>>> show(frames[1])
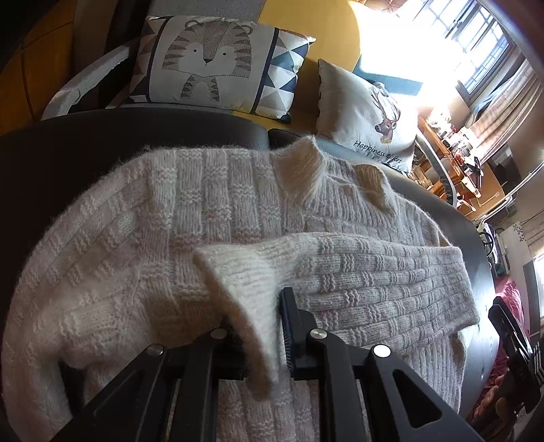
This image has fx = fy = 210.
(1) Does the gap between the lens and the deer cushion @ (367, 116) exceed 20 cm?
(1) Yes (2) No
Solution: 1
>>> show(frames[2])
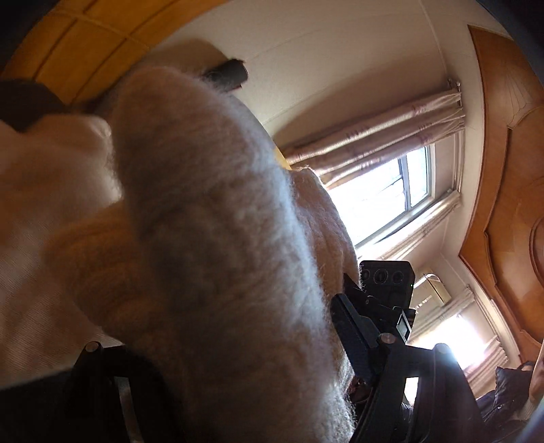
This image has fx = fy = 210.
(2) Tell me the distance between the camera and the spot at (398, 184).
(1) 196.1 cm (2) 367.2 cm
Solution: 1
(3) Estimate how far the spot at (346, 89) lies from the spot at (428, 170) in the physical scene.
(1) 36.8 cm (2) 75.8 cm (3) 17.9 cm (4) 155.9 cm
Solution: 4
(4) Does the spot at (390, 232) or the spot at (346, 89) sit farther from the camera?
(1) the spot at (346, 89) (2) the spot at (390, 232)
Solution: 2
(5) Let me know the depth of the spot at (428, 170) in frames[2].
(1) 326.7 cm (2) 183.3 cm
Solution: 2
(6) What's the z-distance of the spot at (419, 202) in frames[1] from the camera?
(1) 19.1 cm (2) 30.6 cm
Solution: 2
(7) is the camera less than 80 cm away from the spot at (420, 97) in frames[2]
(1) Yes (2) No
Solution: 2
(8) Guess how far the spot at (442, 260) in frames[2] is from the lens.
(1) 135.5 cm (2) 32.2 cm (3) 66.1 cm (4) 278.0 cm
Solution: 4
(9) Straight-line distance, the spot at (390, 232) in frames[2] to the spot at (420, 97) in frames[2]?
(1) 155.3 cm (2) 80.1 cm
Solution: 1
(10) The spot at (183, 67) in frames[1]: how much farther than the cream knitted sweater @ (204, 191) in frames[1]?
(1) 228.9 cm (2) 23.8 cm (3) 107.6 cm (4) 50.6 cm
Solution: 2
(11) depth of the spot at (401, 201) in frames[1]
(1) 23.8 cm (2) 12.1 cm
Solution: 1
